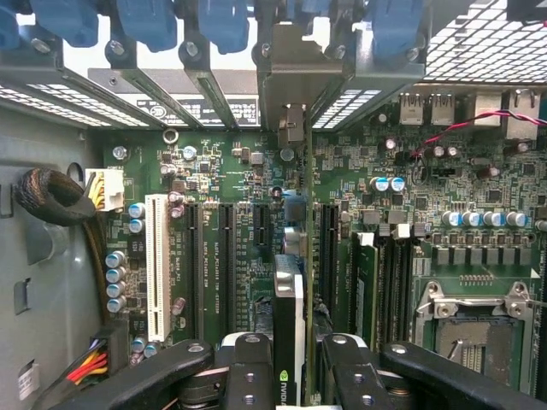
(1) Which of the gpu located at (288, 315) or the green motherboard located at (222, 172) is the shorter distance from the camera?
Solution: the gpu
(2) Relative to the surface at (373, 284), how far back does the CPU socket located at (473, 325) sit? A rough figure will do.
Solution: 0.03 meters
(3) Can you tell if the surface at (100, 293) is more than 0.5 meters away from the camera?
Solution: no
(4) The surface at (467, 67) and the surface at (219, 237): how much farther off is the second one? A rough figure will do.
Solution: 0.06 meters
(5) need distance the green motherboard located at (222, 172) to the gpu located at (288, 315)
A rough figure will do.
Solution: 0.11 meters
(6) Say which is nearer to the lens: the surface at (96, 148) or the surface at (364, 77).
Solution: the surface at (364, 77)
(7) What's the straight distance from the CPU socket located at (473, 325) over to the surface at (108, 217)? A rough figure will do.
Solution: 0.24 meters
